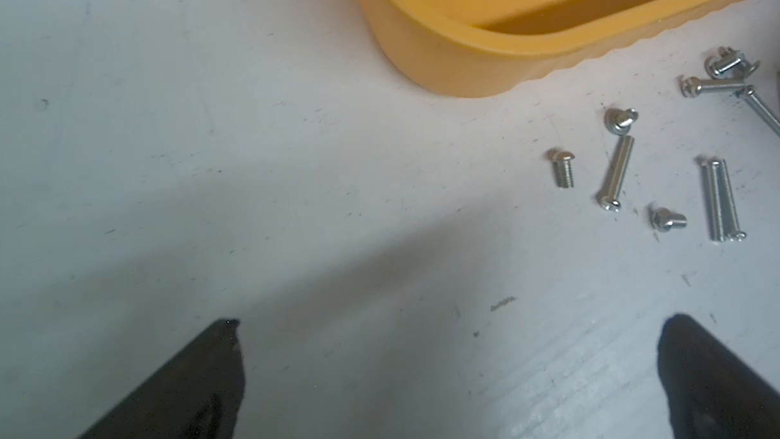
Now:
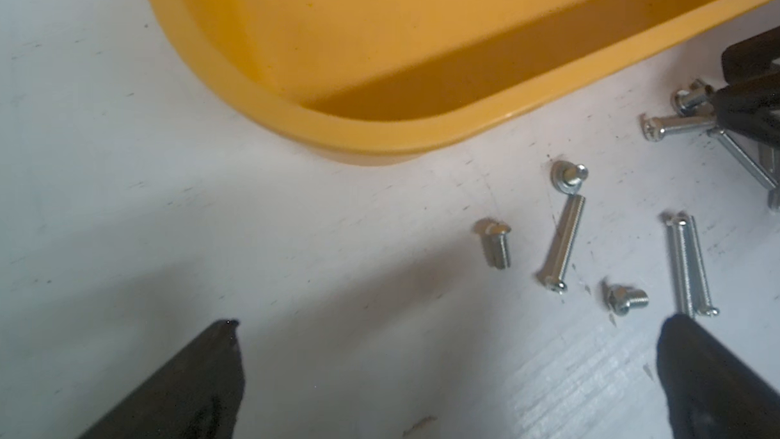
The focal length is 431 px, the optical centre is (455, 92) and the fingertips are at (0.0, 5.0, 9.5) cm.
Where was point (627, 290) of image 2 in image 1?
[669, 213]
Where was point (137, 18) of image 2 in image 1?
out of view
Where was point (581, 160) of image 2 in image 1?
[631, 106]
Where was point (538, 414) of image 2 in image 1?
[594, 306]
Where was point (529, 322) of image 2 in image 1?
[588, 233]
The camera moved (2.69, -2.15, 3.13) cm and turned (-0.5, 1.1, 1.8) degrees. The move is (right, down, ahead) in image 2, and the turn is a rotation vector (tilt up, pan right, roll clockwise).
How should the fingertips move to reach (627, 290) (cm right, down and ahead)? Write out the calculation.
Same point in image 1: (669, 213)
Lens distortion: small
Corrected for the turn = (669, 213) rotated by (0.5, -1.1, -1.8) degrees = (662, 201)
Parallax in y = 201 - 290 = -89 px
Pixels from centre = 201 - 92 = 109 px
Depth = (focal length · move down - pixels from centre · move ahead) / parallax = (431 · (-2.15) - 109 · 3.13) / (-89) = (-926.65 - 341.17) / (-89) = -1267.82 / (-89) = 14.2 cm
Right of the camera ≈ 5.7 cm
Down from the camera ≈ 6.1 cm
Offset = (right, down, depth) - fingertips = (5.7, 6.1, 14.2) - (0.0, 5.0, 9.5) = (5.7, 1.1, 4.7) cm
Between the fingers? no
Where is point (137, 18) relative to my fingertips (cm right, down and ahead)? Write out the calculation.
Same point in image 1: out of view, so can't triangulate
Depth ≈ 14.7 cm
Right of the camera = (x - centre x) · depth / focal length = (137 - 455) · 14.7 / 431 = -10.8 cm
Down from the camera = (y - centre y) · depth / focal length = (18 - 92) · 14.7 / 431 = -2.5 cm
Offset = (right, down, depth) - fingertips = (-10.8, -2.5, 14.7) - (0.0, 5.0, 9.5) = (-10.8, -7.5, 5.2) cm
Between the fingers? no
